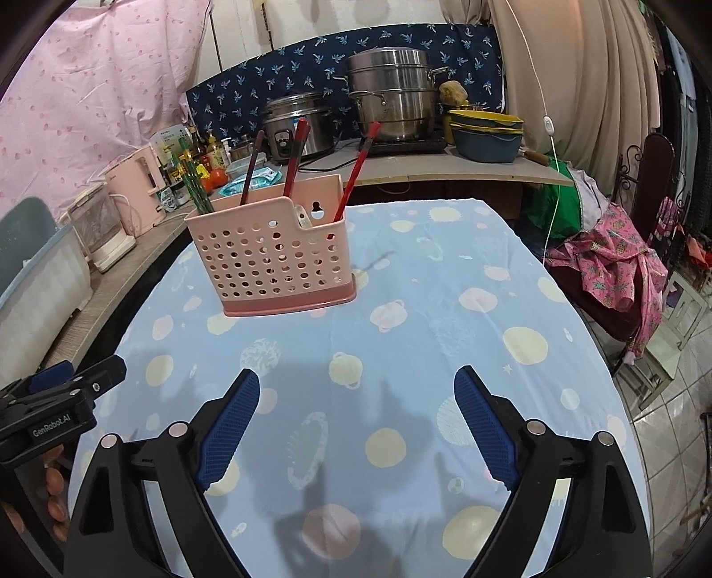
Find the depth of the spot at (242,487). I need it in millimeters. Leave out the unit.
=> 184
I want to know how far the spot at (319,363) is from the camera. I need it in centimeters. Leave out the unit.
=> 27.7
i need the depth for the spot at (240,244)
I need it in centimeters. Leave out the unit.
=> 28.3
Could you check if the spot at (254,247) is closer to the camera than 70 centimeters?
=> Yes
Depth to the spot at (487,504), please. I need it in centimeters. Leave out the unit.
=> 15.1
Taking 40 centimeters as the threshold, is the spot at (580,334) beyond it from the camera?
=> No
